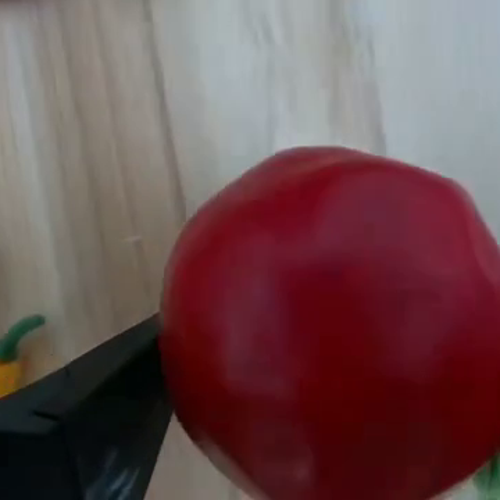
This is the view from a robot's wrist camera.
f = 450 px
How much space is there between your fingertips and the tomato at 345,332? approx. 4.5 centimetres
